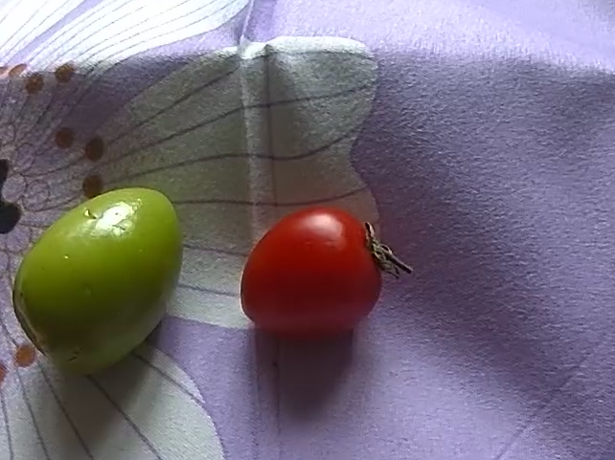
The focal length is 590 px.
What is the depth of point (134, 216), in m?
0.116
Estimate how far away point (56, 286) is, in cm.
10.6
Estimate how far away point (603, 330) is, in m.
0.114
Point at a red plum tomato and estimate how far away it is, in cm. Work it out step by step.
Pixel: (313, 273)
Endpoints: (257, 328), (370, 224)
Size in pixels = sqrt((370 - 257)^2 + (328 - 224)^2) = 154 px
Physical size: about 3.2 cm
Distance = focal length * physical size / size in pixels = 590 * 3.2 / 154 = 12.3 cm
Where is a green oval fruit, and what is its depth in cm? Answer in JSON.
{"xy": [97, 281], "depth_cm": 10.9}
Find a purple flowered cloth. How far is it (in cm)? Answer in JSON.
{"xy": [526, 42], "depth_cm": 13.8}
